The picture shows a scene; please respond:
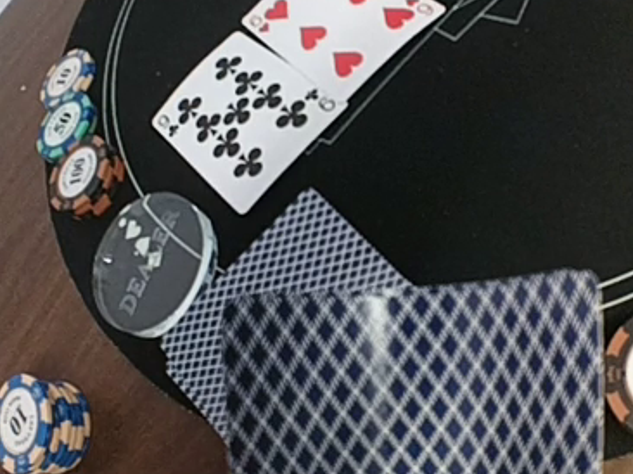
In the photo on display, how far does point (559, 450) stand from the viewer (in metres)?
0.060

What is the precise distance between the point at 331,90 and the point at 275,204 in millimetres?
53

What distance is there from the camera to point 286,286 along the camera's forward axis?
0.206m

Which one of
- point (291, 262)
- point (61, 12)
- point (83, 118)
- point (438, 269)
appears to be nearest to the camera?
point (438, 269)

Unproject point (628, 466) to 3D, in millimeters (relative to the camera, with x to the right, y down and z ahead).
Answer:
(89, 68, 144)

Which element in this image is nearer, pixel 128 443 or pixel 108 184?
pixel 128 443

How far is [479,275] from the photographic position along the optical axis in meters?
0.182

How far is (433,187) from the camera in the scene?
200 mm

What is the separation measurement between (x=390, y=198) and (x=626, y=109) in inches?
3.57

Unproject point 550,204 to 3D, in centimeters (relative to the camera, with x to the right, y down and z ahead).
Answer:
(7.6, -1.0, 17.9)

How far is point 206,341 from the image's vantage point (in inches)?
8.36

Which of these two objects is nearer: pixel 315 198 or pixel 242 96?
pixel 315 198

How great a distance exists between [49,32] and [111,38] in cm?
8.6

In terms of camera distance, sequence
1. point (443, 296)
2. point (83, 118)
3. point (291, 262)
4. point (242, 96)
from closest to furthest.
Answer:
point (443, 296)
point (291, 262)
point (242, 96)
point (83, 118)

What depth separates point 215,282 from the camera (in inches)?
8.64

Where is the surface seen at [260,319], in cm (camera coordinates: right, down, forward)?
(-0.6, 0.9, 6.2)

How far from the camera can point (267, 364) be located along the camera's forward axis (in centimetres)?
6.1

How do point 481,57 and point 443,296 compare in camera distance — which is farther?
point 481,57

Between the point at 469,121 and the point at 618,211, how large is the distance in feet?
0.208

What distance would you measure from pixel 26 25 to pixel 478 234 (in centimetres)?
37.9

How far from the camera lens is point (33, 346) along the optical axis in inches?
10.26

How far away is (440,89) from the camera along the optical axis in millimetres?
213
